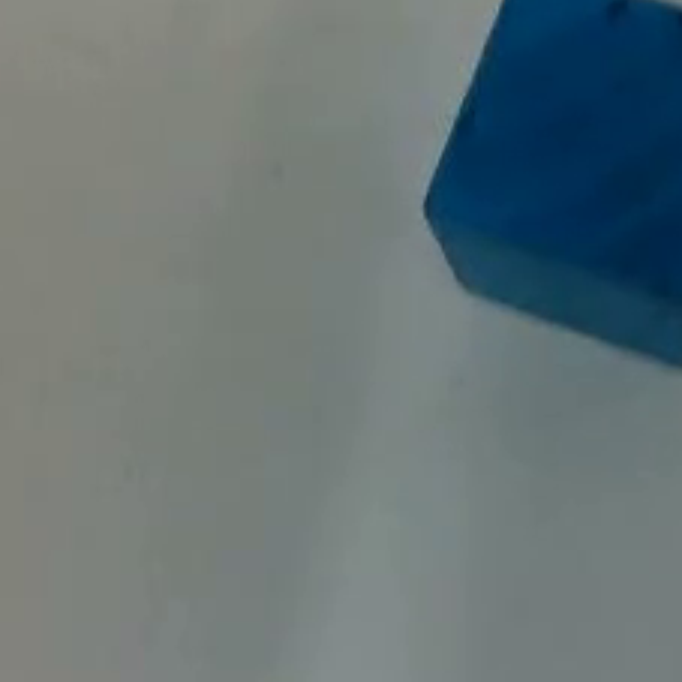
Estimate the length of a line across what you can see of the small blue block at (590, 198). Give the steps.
Actual size ~ 6.1 cm
Endpoints: (548, 316), (662, 3)
Size in pixels = sqrt((662 - 548)**2 + (316 - 3)**2) = 333 px
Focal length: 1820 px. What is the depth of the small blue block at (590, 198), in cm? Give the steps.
Depth = focal length * actual size / size in pixels = 1820 * 6.1 / 333 = 33.3 cm
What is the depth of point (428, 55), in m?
0.375
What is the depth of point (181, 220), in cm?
37.5
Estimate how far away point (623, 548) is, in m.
0.351
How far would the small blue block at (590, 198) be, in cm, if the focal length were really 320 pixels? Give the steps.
Depth = focal length * actual size / size in pixels = 320 * 6.1 / 333 = 5.9 cm
